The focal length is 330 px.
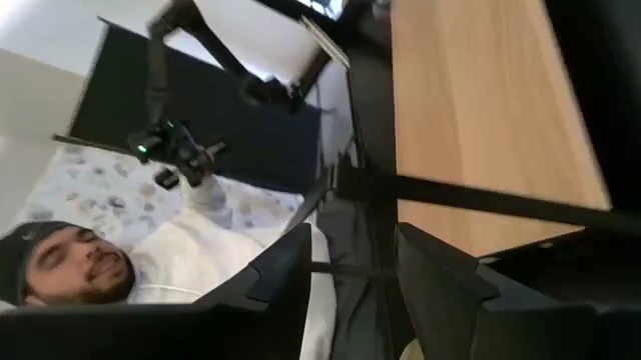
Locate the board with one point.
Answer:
[481, 110]

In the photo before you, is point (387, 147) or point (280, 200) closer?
point (387, 147)

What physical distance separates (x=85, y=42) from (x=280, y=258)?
268.7 centimetres

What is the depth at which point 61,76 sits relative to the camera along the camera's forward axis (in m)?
2.056

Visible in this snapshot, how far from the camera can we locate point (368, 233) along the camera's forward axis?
18.17 inches

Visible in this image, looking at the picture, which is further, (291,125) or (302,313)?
(291,125)

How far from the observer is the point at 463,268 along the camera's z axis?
72mm

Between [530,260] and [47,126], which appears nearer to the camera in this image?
[530,260]

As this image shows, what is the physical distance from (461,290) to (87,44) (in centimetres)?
271.6

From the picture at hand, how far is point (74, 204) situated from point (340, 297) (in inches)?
82.63

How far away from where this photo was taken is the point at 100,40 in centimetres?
205.7

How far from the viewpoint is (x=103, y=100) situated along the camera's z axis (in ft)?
6.278

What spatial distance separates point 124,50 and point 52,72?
0.496 m

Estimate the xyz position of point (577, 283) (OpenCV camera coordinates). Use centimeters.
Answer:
(17.4, 7.1, 22.3)

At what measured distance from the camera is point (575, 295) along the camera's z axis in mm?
223

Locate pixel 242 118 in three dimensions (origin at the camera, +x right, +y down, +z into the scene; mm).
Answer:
(-598, -448, 2309)

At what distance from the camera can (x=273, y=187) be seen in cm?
240.6

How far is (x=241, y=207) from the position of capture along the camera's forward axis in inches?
90.56
